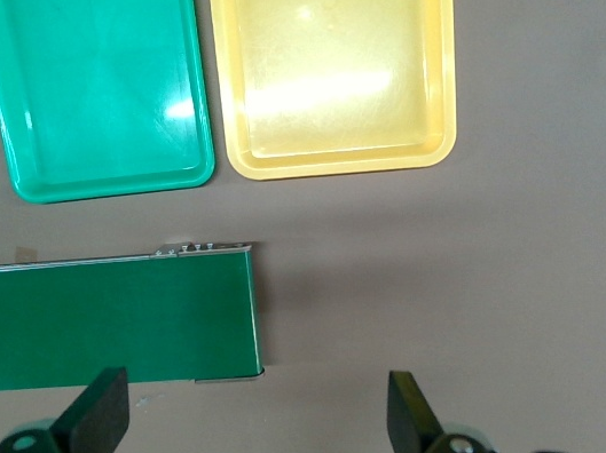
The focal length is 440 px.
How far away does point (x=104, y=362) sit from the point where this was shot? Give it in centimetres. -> About 51.7 centimetres from the camera.
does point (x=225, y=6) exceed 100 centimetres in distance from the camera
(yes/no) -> No.
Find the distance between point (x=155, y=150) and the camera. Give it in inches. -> Roughly 21.3 inches.
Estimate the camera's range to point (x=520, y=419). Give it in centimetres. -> It's 60.3 centimetres away.
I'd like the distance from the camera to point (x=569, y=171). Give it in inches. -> The camera is 21.3 inches from point (x=569, y=171).
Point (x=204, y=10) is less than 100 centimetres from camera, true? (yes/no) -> Yes.
